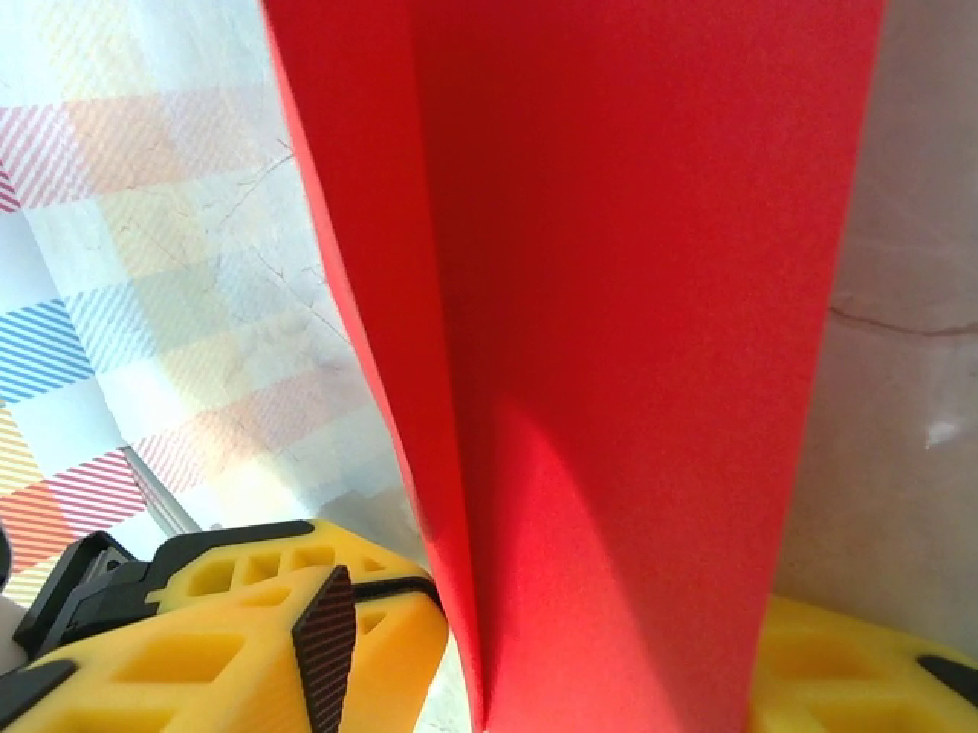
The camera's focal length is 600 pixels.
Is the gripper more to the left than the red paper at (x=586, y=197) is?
yes
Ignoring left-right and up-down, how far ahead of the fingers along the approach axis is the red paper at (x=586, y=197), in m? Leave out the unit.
0.009
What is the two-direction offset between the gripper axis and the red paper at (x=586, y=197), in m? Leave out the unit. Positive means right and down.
[0.011, -0.059]
